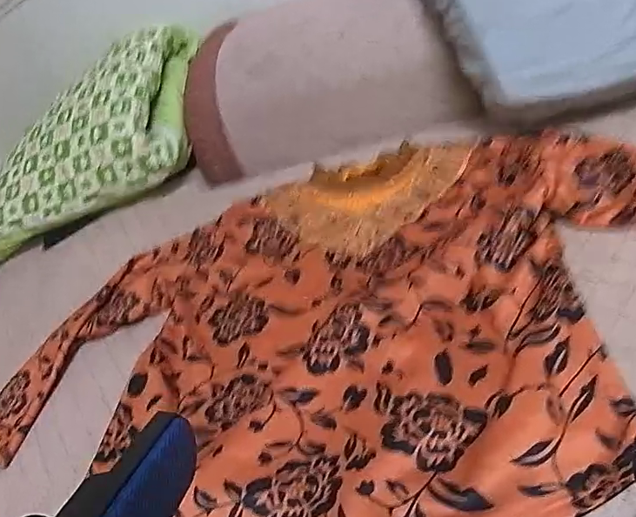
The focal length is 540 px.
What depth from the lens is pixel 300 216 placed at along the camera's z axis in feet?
2.124

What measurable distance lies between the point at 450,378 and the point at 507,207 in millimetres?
196

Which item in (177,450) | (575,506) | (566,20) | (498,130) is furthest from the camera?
(498,130)

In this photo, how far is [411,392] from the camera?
386 mm

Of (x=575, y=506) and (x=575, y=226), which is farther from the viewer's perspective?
(x=575, y=226)

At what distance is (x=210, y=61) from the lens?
0.858 metres

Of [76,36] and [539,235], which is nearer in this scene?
[539,235]

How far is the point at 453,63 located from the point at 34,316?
0.745 meters

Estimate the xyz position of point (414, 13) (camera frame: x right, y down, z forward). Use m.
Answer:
(0.133, -0.363, 0.722)

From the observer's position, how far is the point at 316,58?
2.552 ft

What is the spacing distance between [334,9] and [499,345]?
617mm

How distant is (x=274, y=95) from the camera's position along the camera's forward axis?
81.1 cm

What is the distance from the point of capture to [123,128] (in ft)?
2.757

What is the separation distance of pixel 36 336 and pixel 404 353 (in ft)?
1.905

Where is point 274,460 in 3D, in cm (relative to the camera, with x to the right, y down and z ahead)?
(-3.7, 15.3, 38.6)

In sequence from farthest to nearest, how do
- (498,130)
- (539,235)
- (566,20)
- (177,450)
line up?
(498,130) → (566,20) → (539,235) → (177,450)

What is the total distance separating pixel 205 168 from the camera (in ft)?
2.976

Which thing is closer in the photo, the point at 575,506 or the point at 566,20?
the point at 575,506

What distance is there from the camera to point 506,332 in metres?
0.394

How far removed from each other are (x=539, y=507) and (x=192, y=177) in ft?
2.566

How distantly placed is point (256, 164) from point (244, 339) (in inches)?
16.68

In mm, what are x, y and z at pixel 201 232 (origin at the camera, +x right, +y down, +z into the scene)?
(-153, -33, 687)

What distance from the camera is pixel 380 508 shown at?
32.8 cm
